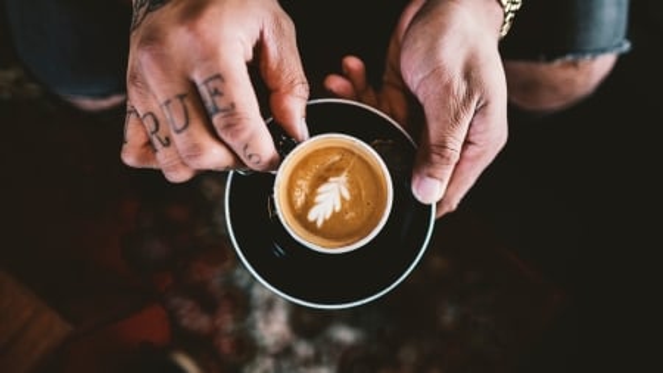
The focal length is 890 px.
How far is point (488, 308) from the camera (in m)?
0.771
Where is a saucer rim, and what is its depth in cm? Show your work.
Pixel: (333, 304)
Edges: (265, 286), (416, 148)
Size in the image = √((416 - 265)² + (286 - 148)²) = 205 px
Real size ≈ 14.0 cm
Depth = focal length · real size / size in the image = 890 · 14.0 / 205 = 60.8 cm
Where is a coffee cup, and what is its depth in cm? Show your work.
Pixel: (333, 193)
Edges: (310, 139), (357, 248)
Size in the image = √((357 - 310)² + (248 - 139)²) = 119 px
Real size ≈ 8.0 cm
Depth = focal length · real size / size in the image = 890 · 8.0 / 119 = 59.8 cm
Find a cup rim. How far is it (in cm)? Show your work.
Pixel: (355, 242)
Edges: (301, 143), (369, 242)
Size in the image = √((369 - 301)² + (242 - 143)²) = 120 px
Real size ≈ 7.8 cm
Depth = focal length · real size / size in the image = 890 · 7.8 / 120 = 57.9 cm
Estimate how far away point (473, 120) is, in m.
0.608
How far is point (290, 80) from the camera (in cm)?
56.9
